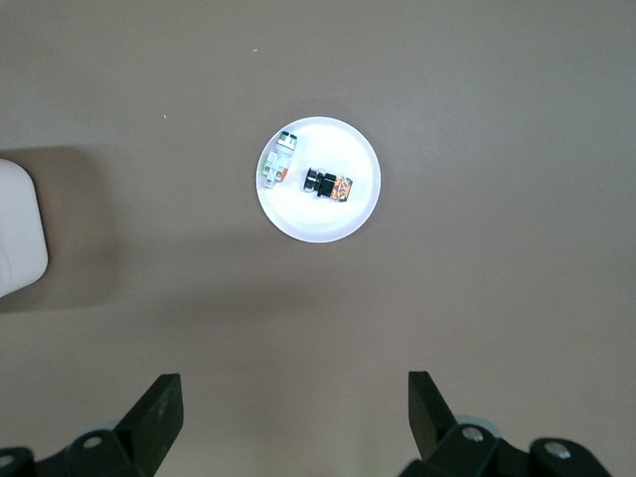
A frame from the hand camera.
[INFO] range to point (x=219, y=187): 59.0 cm.
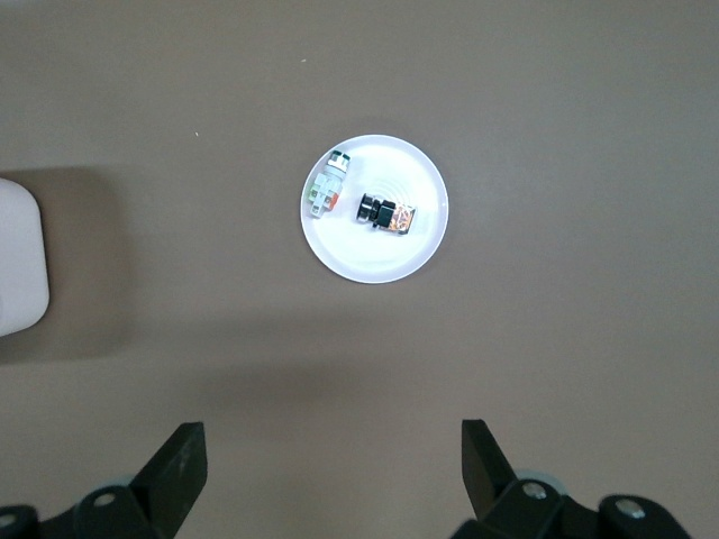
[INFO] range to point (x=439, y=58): 54.2 cm.
